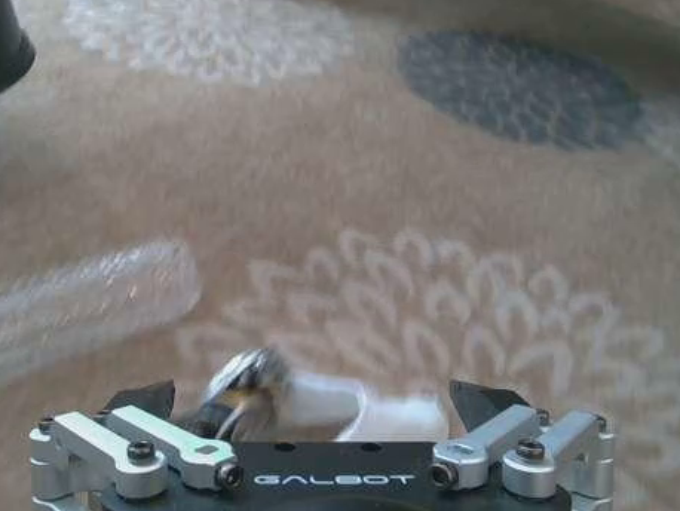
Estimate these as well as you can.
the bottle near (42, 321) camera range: 0.363m
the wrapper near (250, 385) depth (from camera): 0.341m
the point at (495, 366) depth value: 0.462m
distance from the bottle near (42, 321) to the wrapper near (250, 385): 0.147m
